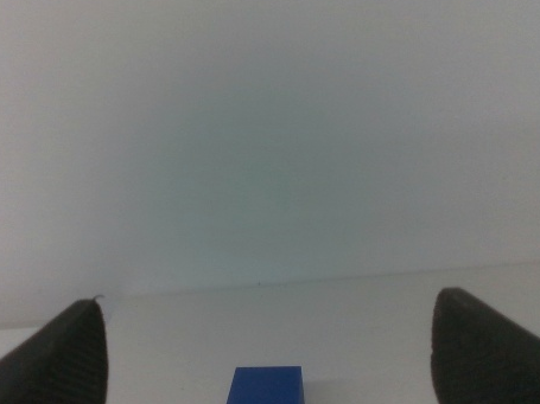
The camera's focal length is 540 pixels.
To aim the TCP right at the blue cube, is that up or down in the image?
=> down
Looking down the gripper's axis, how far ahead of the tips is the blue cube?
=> 8.4 inches
